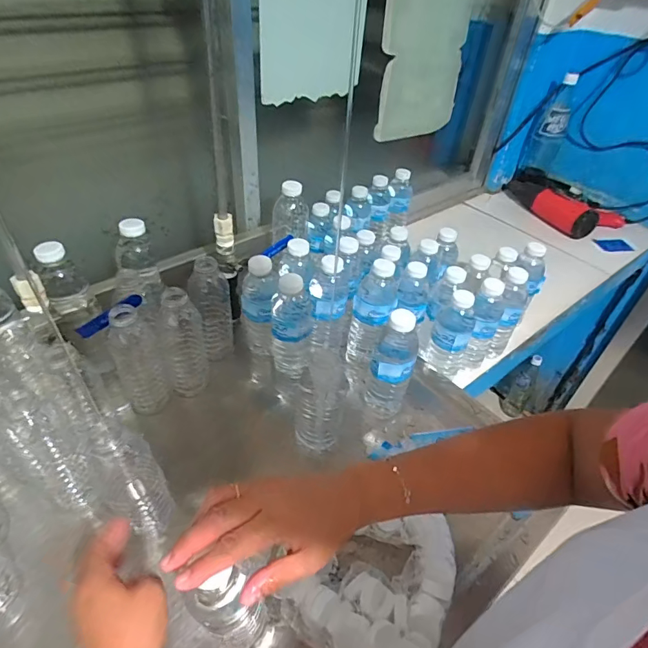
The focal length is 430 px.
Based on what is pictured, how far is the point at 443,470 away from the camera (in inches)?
14.65

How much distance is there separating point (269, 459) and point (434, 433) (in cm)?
25.1

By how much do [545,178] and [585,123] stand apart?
6.12 inches

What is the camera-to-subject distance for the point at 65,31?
0.695 metres

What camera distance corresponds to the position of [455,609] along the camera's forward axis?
1.467 feet

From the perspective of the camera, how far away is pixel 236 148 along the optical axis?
0.698 m

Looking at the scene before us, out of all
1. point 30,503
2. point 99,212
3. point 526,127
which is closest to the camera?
point 30,503

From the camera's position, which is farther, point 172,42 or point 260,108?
point 172,42

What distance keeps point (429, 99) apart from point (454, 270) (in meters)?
0.463

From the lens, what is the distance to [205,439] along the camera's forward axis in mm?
631

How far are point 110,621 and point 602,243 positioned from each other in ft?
3.961

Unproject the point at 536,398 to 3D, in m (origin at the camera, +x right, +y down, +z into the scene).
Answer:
(0.797, 0.279, 1.620)

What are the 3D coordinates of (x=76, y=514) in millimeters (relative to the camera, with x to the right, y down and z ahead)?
(-295, 226, 515)

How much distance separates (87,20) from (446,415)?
854 millimetres

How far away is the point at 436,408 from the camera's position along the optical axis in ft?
2.078

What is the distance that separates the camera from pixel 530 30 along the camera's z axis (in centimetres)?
102.1

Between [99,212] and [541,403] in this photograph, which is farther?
[541,403]

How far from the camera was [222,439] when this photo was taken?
25.27 inches

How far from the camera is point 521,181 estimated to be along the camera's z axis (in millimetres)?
1226

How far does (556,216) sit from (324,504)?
1043mm

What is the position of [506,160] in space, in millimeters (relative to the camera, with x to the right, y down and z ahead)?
(500, -448, 1185)

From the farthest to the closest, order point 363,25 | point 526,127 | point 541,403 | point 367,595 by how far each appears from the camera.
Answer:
1. point 541,403
2. point 526,127
3. point 363,25
4. point 367,595

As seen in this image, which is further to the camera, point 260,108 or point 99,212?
point 99,212
